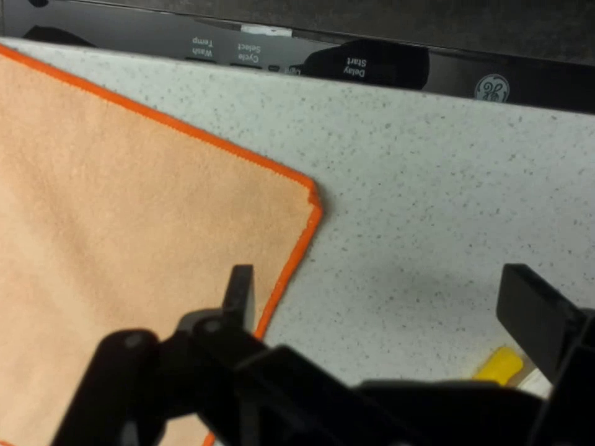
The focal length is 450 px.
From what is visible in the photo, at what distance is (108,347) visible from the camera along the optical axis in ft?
0.343

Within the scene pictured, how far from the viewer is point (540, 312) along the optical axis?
136 millimetres

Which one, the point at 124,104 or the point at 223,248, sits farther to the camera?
the point at 223,248

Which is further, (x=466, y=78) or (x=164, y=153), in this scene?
(x=466, y=78)

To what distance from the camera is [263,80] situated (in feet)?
0.750

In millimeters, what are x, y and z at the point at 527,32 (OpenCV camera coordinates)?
(495, -412, 997)

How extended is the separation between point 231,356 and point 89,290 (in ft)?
0.684

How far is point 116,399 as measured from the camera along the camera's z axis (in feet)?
0.290

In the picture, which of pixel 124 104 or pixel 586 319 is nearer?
pixel 586 319

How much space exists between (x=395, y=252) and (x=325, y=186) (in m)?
0.055

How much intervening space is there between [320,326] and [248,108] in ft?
0.444

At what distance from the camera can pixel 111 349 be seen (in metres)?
0.104

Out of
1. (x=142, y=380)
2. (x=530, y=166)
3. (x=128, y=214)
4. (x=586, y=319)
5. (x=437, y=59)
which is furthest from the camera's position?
(x=437, y=59)

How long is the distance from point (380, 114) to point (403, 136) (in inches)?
0.66

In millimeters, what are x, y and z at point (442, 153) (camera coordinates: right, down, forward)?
(75, -36, 236)

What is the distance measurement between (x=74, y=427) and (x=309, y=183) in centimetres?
17.5

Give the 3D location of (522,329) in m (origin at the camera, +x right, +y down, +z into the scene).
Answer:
(0.071, 0.034, 0.146)

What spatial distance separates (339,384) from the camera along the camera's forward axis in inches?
3.47

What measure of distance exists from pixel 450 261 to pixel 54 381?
10.59 inches

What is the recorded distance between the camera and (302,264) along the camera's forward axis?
0.861 ft

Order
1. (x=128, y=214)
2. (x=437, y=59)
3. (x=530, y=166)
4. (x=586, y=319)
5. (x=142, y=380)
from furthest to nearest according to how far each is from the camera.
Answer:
(x=437, y=59)
(x=128, y=214)
(x=530, y=166)
(x=586, y=319)
(x=142, y=380)

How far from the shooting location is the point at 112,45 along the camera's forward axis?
0.286 metres

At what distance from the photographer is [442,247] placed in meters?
0.254
